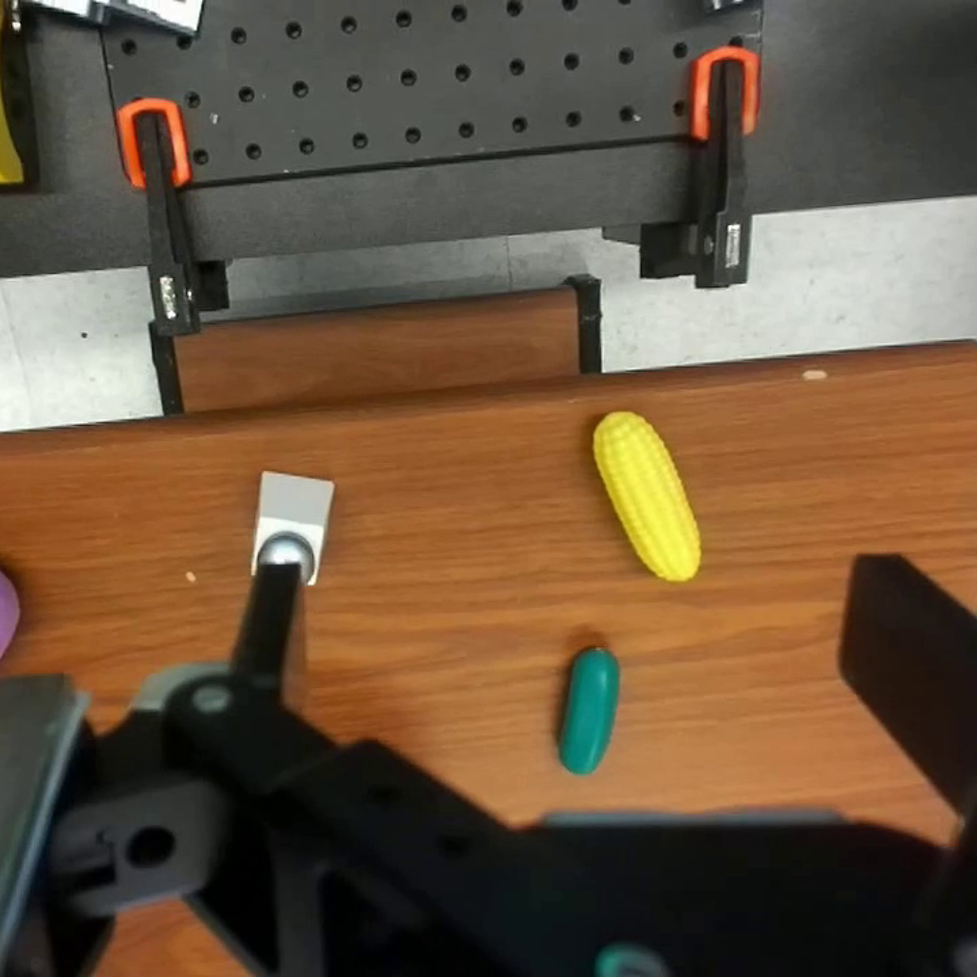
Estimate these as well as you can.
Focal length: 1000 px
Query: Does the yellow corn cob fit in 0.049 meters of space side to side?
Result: yes
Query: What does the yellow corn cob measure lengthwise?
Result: about 0.085 meters
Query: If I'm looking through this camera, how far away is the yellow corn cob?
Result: about 0.450 meters
